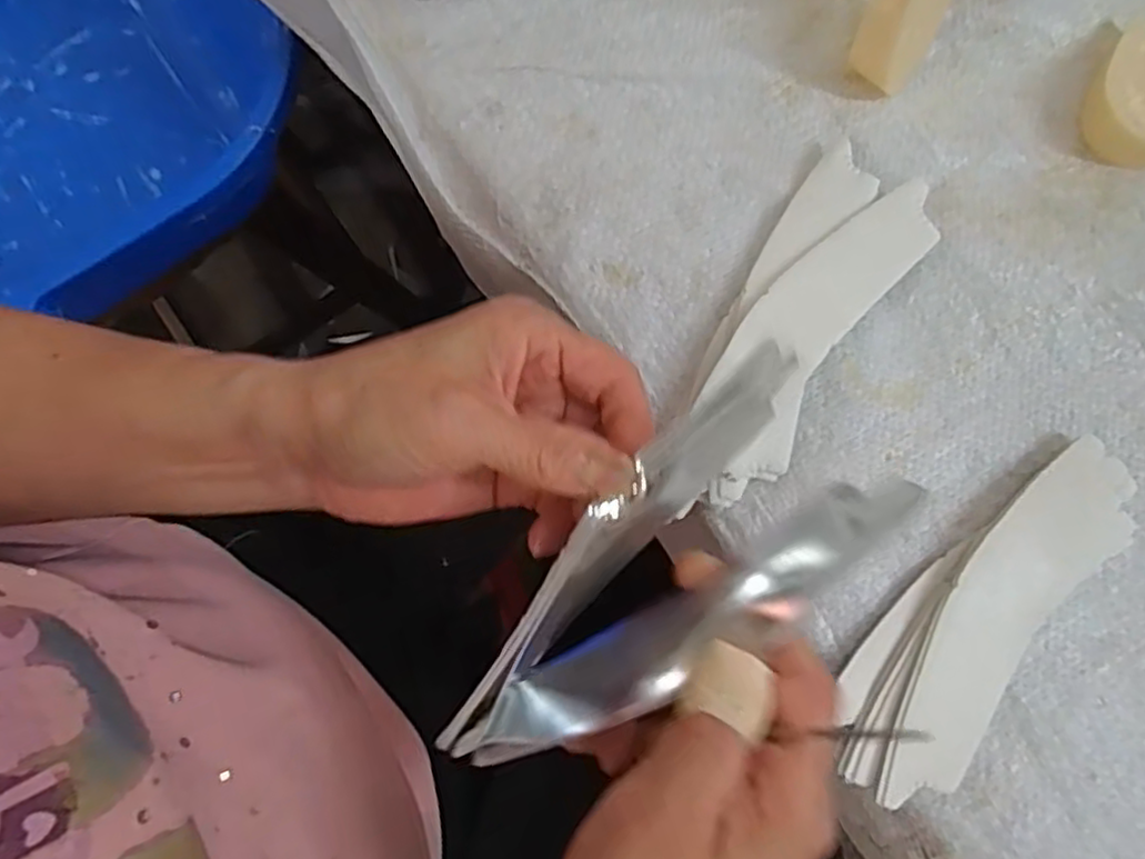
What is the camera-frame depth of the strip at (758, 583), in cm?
22.6
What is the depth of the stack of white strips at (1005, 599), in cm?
28.3
